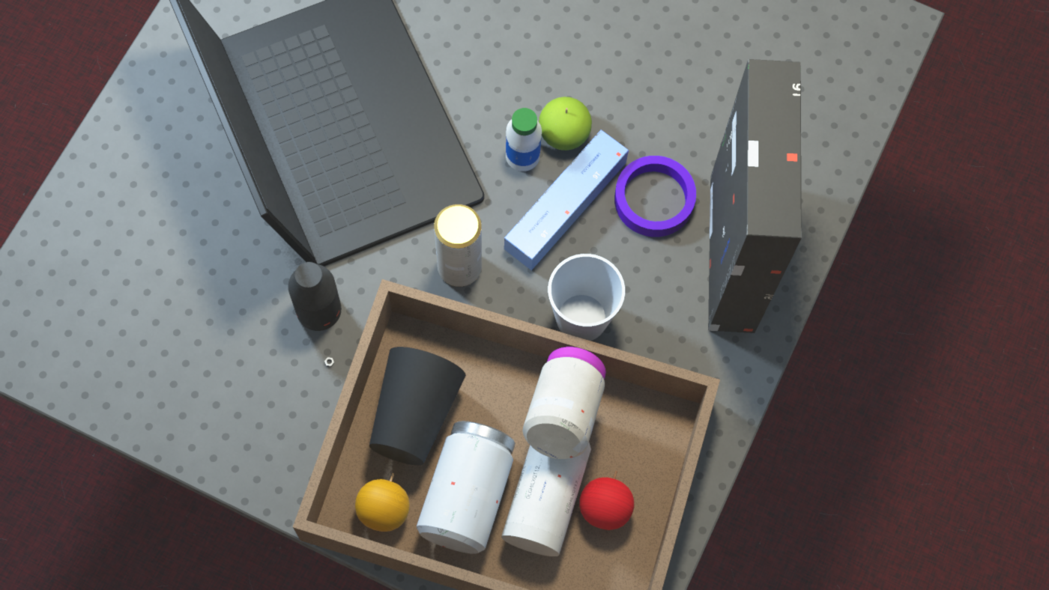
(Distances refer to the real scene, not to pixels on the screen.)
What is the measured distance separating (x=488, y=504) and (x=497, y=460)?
0.049 metres

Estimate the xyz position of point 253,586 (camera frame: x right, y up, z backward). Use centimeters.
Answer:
(-43.1, -46.5, -258.1)

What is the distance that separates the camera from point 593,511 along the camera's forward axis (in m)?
1.785

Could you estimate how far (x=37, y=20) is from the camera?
291.3 centimetres

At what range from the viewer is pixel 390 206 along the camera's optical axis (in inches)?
76.73

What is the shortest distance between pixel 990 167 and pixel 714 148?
1.041 meters

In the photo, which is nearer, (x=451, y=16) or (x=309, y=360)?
(x=309, y=360)

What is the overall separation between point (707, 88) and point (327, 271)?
1.774 ft

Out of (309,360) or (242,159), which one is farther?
(309,360)

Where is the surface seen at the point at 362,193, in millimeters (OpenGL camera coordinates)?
(-196, 122, -1953)

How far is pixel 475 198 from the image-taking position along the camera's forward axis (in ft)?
6.413

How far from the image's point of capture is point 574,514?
6.024 feet

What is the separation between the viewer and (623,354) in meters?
1.826

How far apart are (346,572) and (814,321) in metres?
0.887

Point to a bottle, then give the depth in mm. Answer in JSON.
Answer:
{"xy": [523, 140], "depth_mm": 1907}

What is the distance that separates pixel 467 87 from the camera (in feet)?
6.620

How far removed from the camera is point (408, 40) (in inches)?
79.71

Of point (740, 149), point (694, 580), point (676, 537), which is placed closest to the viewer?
point (740, 149)
